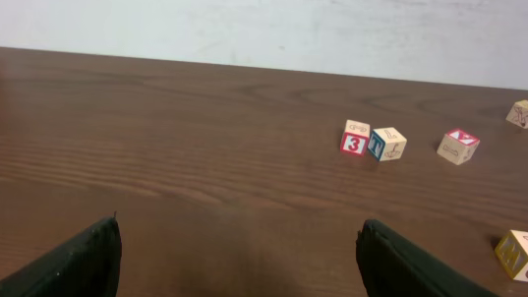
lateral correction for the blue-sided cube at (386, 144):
Right.
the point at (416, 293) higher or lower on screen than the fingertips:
Lower.
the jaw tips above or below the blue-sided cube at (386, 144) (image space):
Below.
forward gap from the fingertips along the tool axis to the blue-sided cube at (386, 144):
25 cm.
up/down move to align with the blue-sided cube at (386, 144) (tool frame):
11 cm down.
